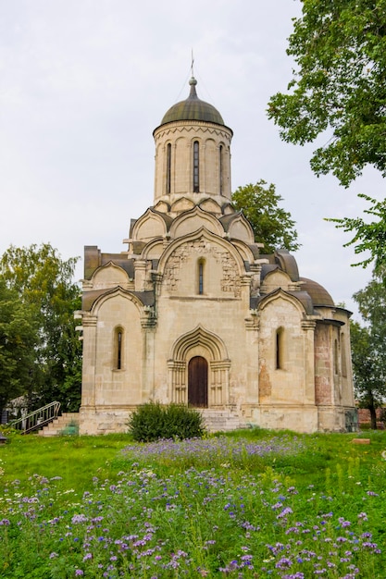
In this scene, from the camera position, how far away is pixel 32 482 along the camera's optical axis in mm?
10297

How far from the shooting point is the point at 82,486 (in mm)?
10875

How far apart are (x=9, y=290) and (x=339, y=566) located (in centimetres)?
2806

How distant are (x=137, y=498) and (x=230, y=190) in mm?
22135

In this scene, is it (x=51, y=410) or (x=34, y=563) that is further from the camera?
(x=51, y=410)

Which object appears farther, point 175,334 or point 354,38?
point 175,334

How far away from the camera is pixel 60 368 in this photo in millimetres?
36000

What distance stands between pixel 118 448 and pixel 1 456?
3.08m

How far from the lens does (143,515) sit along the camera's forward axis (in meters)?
6.82

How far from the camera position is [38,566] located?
6.40 metres

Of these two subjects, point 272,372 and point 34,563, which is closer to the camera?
point 34,563

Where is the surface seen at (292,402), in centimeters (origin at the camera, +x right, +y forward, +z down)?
(367, 2317, 420)

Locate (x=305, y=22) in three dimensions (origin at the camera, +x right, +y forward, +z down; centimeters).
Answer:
(271, 1500, -641)

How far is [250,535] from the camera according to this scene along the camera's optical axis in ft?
20.0

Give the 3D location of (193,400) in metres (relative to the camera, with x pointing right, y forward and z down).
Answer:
(0.04, 23.73, 4.23)

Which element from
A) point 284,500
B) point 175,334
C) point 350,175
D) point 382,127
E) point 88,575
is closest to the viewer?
point 88,575

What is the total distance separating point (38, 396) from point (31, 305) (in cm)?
558

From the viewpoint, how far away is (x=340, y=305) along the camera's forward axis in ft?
143

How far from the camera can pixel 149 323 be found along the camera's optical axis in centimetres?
2319

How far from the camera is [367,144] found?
14.2m

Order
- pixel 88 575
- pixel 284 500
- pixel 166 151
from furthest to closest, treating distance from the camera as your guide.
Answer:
1. pixel 166 151
2. pixel 284 500
3. pixel 88 575

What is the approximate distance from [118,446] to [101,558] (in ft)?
39.4

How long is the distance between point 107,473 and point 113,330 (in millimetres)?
11446
